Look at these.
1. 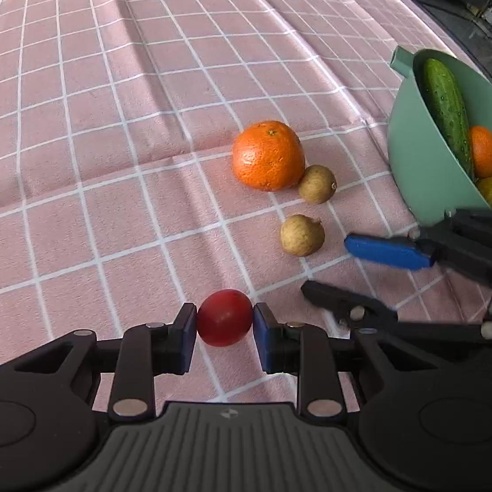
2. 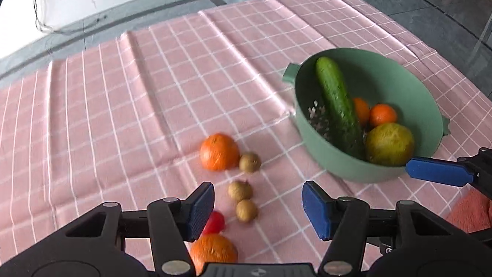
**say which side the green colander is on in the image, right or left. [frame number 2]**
right

